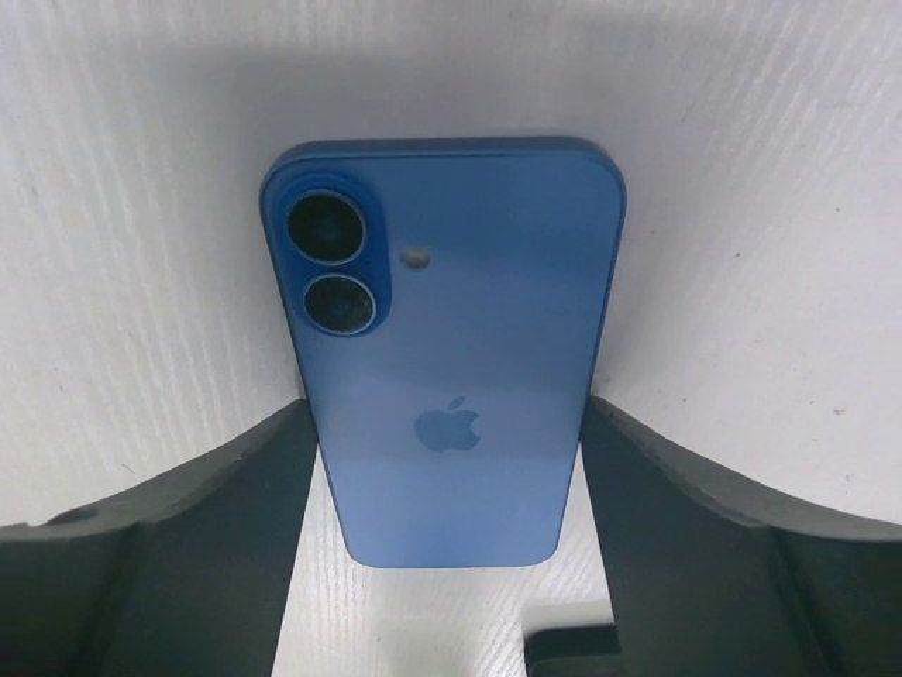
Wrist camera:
**Please check if the phone's width goes beyond 4 inches.**
nope

**depth from camera for the phone**
The depth is 4.5 inches.

